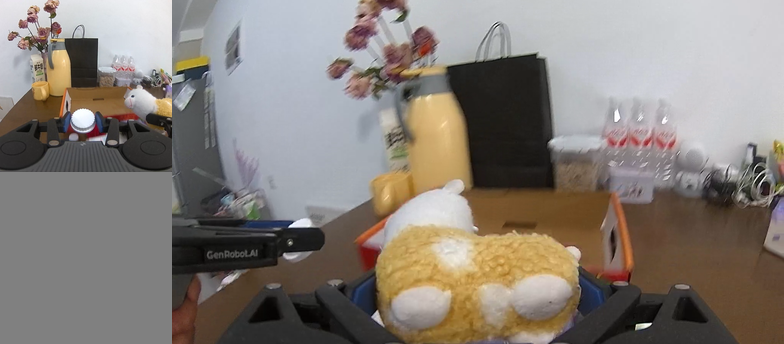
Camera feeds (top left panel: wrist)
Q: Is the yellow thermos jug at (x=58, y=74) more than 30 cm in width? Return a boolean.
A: False
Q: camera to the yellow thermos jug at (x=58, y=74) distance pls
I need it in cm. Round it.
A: 50 cm
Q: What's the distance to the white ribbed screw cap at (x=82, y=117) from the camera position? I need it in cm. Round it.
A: 14 cm
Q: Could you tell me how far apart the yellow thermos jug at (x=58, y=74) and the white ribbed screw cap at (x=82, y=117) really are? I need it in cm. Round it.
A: 40 cm
